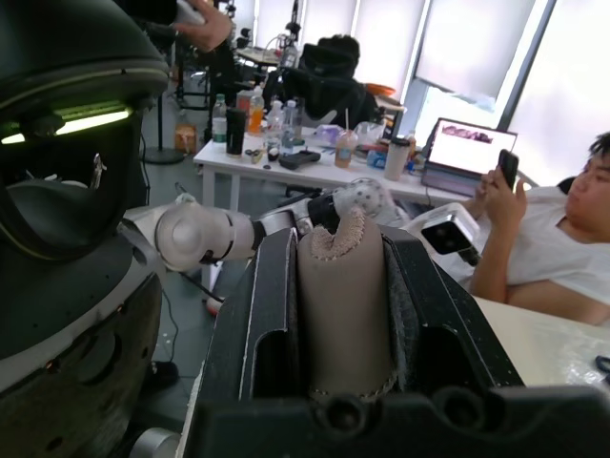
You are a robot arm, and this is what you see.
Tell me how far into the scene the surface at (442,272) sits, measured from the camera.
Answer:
71 millimeters
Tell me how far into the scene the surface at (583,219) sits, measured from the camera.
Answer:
935 millimeters
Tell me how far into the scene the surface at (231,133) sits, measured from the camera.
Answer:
1432 millimeters
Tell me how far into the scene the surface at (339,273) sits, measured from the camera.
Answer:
74 millimeters
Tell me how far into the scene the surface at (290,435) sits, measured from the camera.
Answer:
49 millimeters
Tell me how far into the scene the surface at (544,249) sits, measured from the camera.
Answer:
951 millimeters
